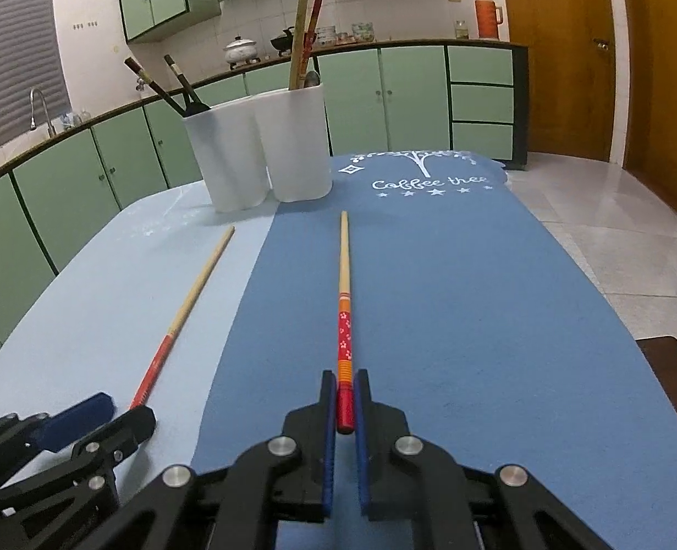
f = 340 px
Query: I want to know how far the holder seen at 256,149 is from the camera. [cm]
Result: 33.9 centimetres
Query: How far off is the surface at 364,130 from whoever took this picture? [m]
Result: 1.884 metres
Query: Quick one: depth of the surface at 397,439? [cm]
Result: 7.7 centimetres
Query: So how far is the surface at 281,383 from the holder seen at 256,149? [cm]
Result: 26.5 centimetres
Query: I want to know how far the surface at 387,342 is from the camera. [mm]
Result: 180 millimetres
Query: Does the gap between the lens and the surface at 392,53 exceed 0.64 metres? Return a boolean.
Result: true
